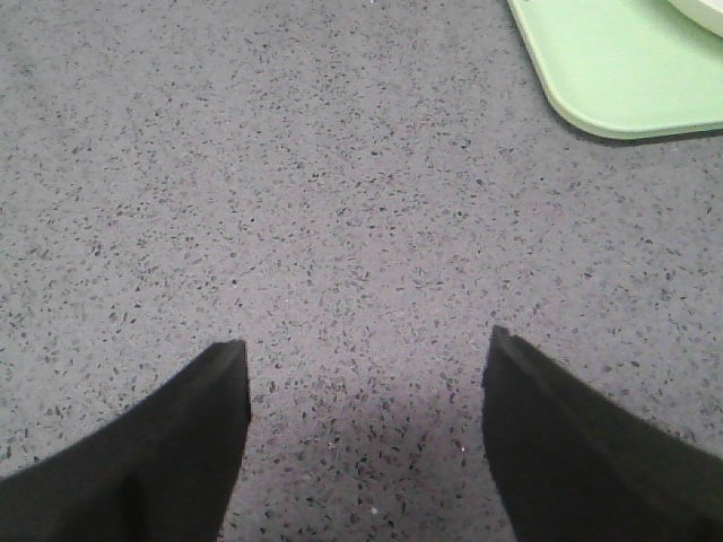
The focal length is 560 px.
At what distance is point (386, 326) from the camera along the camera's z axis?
0.231 metres

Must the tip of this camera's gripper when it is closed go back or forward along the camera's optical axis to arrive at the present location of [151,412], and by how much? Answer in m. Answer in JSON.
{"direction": "back", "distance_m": 0.034}

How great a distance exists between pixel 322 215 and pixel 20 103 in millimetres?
180

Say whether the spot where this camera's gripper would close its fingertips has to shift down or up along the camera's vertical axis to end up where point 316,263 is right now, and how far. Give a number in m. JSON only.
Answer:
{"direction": "up", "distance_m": 0.026}

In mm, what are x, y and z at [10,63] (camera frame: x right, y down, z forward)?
(-199, -104, 318)

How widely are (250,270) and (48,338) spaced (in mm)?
86

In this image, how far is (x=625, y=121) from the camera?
273 millimetres

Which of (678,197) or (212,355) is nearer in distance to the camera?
(212,355)

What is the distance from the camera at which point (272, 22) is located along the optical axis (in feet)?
1.086

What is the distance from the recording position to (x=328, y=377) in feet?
0.724

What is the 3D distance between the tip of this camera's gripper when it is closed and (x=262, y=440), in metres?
0.107

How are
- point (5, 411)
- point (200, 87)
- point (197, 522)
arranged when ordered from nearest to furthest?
point (197, 522)
point (5, 411)
point (200, 87)

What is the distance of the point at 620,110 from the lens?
28.7 cm

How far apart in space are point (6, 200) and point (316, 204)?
0.487ft

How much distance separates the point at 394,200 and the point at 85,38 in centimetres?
21.2

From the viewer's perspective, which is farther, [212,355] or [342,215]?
[342,215]

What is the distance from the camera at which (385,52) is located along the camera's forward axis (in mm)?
316

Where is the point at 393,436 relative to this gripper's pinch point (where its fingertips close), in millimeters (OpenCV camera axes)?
(12, 37, 93)

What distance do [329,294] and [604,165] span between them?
148mm

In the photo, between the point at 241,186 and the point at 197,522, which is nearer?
the point at 197,522

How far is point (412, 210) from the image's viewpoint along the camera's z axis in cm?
26.0

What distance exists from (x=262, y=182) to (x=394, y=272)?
80 mm

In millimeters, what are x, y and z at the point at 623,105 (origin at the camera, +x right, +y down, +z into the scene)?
(134, -73, 289)

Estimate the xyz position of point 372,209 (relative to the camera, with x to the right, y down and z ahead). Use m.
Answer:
(0.004, -0.018, 0.261)

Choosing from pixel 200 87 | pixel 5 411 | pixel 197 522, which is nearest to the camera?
pixel 197 522

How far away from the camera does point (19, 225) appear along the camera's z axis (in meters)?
0.261

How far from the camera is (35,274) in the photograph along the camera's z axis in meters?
0.247
